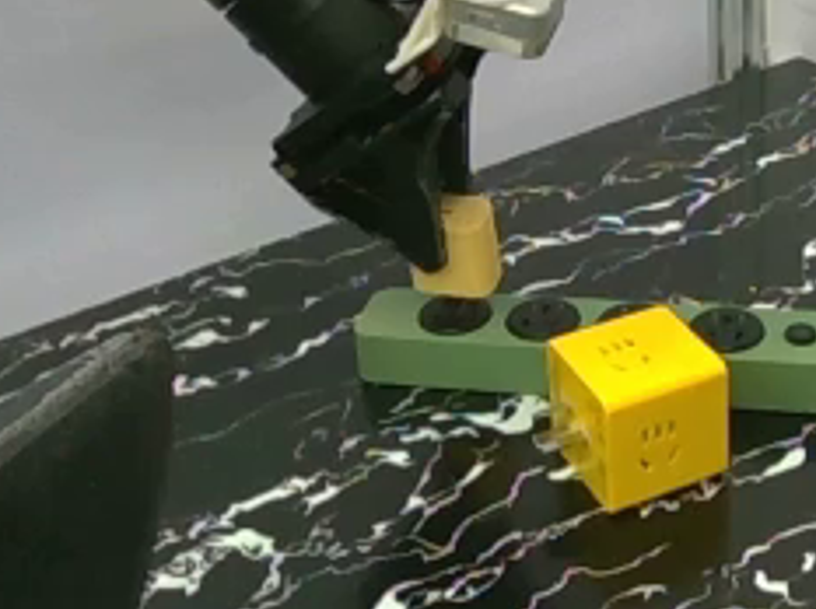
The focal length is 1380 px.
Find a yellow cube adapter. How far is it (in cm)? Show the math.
Location: (639, 386)
Endpoints: (613, 319), (671, 492)
Size in pixels = √((671 - 613)² + (492 - 319)²) = 182 px
True size ≈ 7.8 cm
Distance from the camera = focal length · true size / size in pixels = 1380 · 7.8 / 182 = 59.1 cm
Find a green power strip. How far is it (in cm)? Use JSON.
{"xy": [793, 362], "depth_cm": 63.1}
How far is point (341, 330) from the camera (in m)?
0.728
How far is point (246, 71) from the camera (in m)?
0.844
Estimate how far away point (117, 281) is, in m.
0.841
